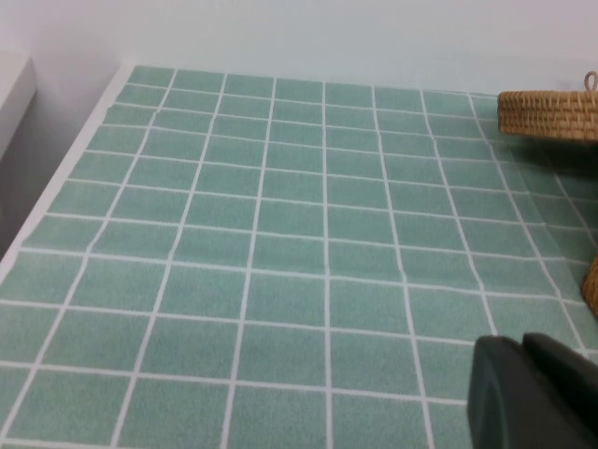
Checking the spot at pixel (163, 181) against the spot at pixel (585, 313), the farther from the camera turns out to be the spot at pixel (163, 181).
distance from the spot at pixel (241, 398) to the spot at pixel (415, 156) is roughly 31.1 cm
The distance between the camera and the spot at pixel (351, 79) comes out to 64.7 cm.
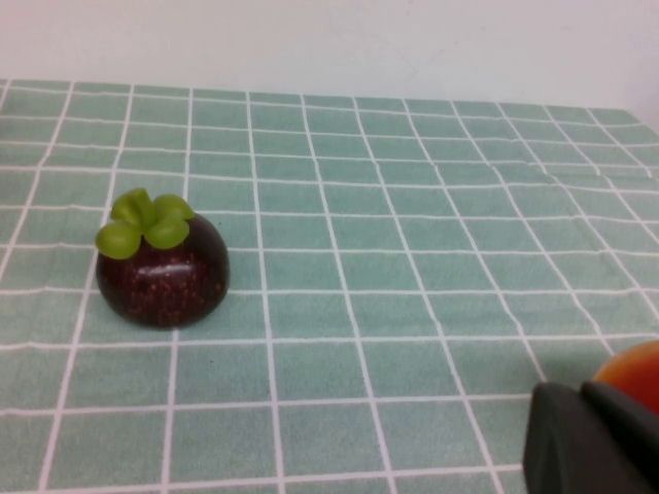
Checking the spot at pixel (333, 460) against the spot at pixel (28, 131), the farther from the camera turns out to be the spot at pixel (28, 131).
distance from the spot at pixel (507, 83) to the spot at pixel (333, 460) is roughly 45.2 cm
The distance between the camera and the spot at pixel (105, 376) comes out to 31.0 cm.
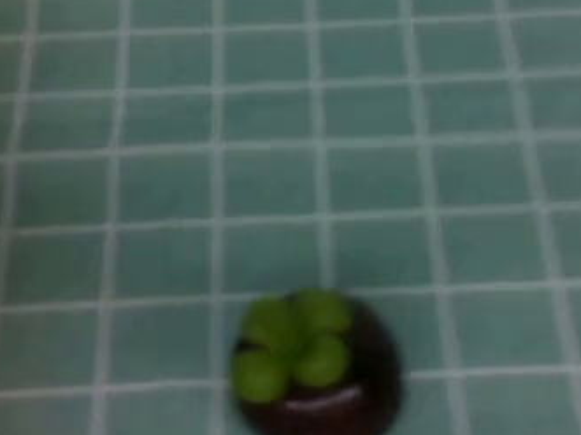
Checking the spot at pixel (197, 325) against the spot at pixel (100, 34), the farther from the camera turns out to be the spot at pixel (100, 34).
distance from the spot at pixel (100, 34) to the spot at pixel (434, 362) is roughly 24.5 cm
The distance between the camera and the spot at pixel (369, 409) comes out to 38.9 cm.
